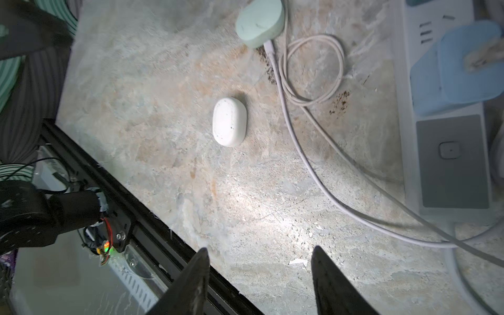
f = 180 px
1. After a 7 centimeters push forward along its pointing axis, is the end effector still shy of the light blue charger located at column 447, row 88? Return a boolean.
false
